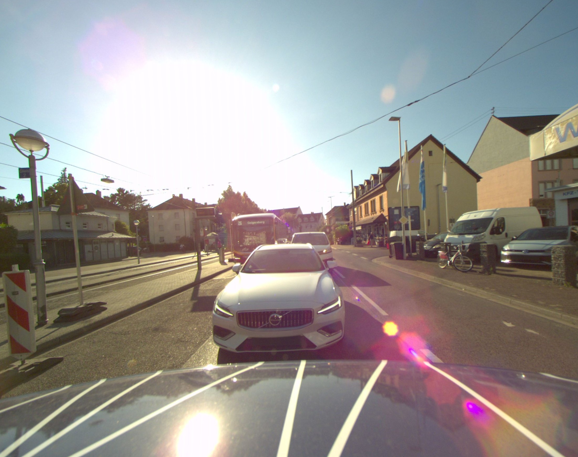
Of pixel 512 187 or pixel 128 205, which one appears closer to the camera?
pixel 512 187

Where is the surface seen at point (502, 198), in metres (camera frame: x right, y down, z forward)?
(29.96, -4.12, 31.86)

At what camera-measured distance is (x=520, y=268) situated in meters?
8.61

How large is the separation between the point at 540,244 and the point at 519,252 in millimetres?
936

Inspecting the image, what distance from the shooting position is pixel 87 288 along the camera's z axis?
10.1 m

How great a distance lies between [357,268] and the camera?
12220 millimetres

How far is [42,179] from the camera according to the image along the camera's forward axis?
33.1 m

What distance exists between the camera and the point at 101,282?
11.7 m

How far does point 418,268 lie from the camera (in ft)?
35.2

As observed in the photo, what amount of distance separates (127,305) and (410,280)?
910 centimetres

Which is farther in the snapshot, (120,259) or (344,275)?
(120,259)

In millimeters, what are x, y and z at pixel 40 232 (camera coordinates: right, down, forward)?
(-24355, 545, 25312)

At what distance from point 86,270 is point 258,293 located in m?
21.3

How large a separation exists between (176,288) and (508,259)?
12091mm

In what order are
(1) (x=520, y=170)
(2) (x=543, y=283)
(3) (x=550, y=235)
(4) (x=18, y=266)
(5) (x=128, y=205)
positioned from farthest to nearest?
(5) (x=128, y=205)
(1) (x=520, y=170)
(4) (x=18, y=266)
(3) (x=550, y=235)
(2) (x=543, y=283)

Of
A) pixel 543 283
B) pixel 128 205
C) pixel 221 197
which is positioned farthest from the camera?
pixel 128 205

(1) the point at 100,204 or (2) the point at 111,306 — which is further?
(1) the point at 100,204

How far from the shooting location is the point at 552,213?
17610mm

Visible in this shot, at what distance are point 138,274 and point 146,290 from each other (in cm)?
594

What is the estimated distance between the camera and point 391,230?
28.1 meters

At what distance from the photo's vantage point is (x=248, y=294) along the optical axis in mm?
3373

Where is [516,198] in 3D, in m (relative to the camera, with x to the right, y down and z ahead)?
(29.88, -3.89, 29.78)

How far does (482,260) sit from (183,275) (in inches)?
497
